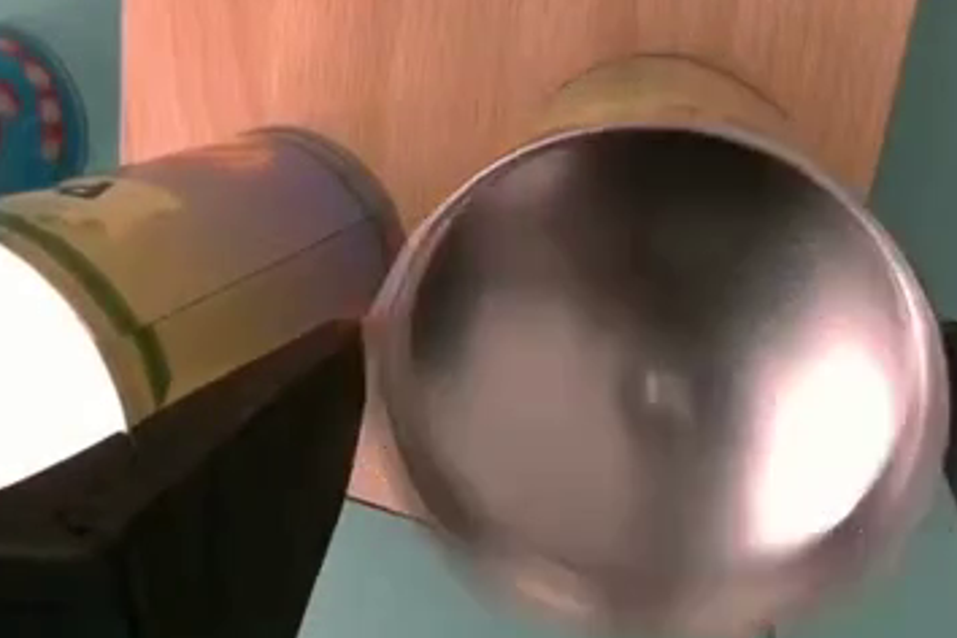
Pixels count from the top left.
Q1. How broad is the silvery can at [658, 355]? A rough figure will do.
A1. 7cm

